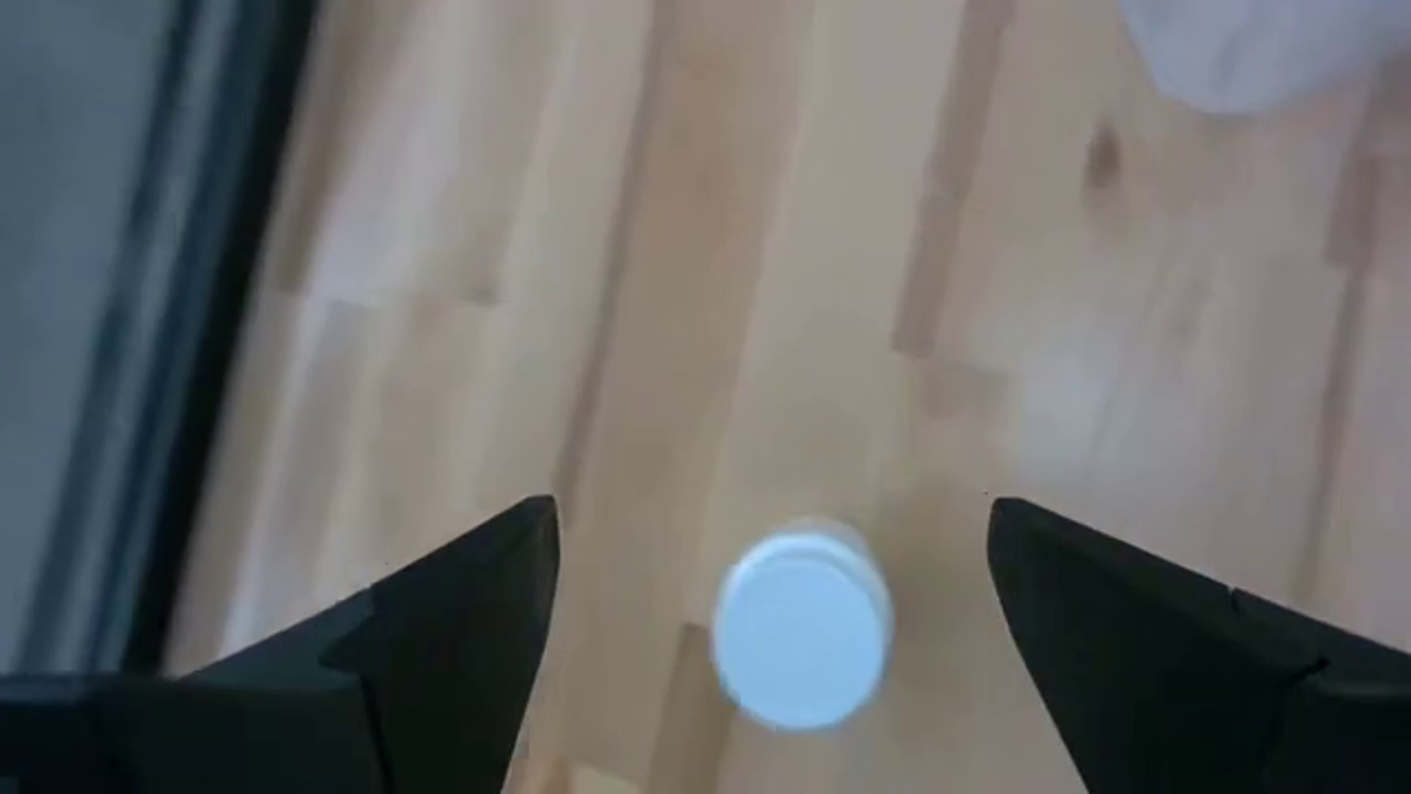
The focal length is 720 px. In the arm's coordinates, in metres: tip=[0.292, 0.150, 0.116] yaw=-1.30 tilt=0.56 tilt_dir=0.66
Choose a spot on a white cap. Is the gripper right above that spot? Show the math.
White cap: pixel (805, 605)
Spot straight below the gripper: (837, 525)
Gap right in the picture ≈ -0.003 m
Gap up in the picture ≈ -0.018 m
Picture right, in the arm's axes = (cos(yaw), sin(yaw)) = (cos(-1.30), sin(-1.30)) = (0.267, -0.964)
Picture up, in the arm's axes = (-sin(yaw), cos(yaw)) = (0.964, 0.267)
Move = gap right × picture right + gap up × picture up = -0.003 × (0.267, -0.964) + (-0.018) × (0.964, 0.267) = (-0.018, -0.002) m
Target = tip + move = (0.292, 0.150) + (-0.018, -0.002) = (0.274, 0.148) m
Distance to move = √((-0.018)² + (-0.002)²) = 0.018 m
Lined up (within 0.02 m)? 0.018 < 0.02, so yes
